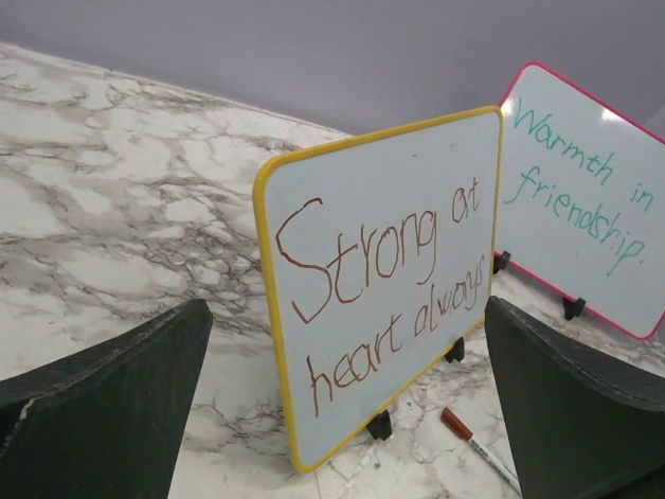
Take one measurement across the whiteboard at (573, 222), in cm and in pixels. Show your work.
True size ≈ 29.2 cm
Opposite edges: (539, 279), (635, 124)
Size in pixels = sqrt((635 - 539)^2 + (279 - 124)^2) = 182 px
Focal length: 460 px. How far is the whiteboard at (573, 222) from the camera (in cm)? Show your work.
Distance from the camera = focal length * true size / size in pixels = 460 * 29.2 / 182 = 73.8 cm
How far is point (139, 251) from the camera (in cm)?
49.0
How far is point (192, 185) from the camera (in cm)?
58.3
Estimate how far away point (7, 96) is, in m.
0.545
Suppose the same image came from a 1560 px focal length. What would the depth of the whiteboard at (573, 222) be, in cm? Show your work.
Distance from the camera = focal length * true size / size in pixels = 1560 * 29.2 / 182 = 250.3 cm
